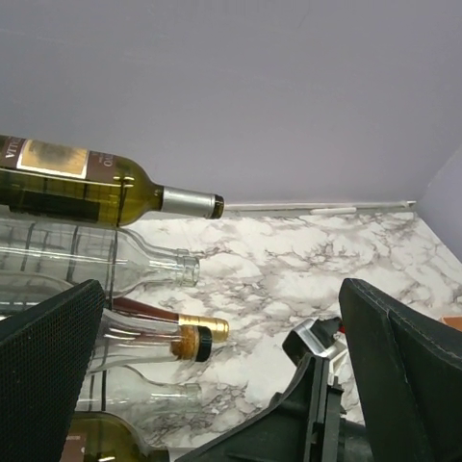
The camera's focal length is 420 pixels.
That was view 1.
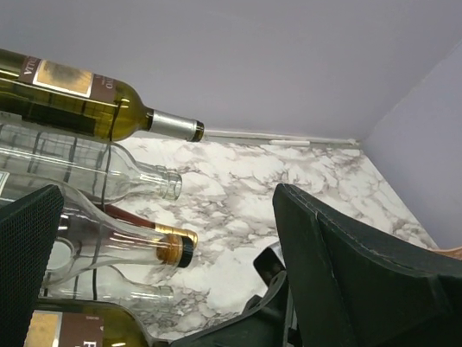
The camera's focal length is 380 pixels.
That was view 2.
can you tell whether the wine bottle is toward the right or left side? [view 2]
Left
